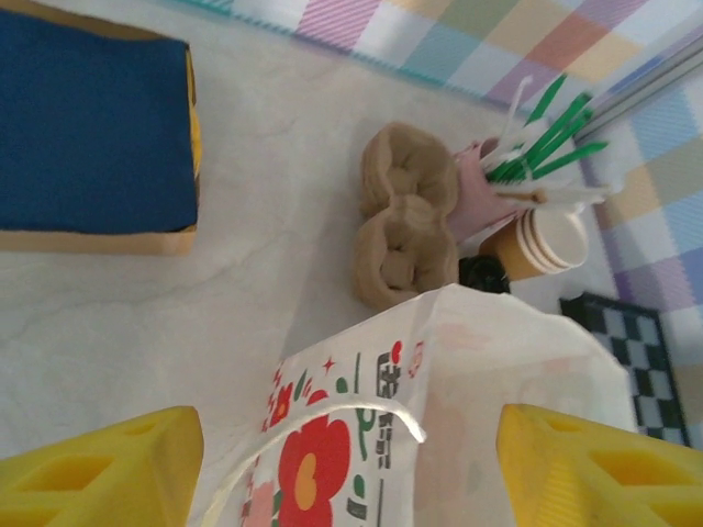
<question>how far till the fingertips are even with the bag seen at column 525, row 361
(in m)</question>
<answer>To be level with the bag seen at column 525, row 361, the gripper must still advance 0.142 m.</answer>
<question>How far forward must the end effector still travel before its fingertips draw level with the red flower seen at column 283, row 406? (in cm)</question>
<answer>The gripper's remaining advance to be level with the red flower seen at column 283, row 406 is 18.4 cm.</answer>
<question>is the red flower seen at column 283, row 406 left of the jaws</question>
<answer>Yes.</answer>
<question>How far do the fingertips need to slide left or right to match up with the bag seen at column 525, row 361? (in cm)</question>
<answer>The lateral move that lines the hand up with the bag seen at column 525, row 361 is 11.0 cm right.</answer>
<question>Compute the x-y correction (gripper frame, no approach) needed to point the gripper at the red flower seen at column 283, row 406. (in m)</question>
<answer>To center the red flower seen at column 283, row 406 on the tool axis, the gripper moves 0.048 m left and 0.173 m down.</answer>
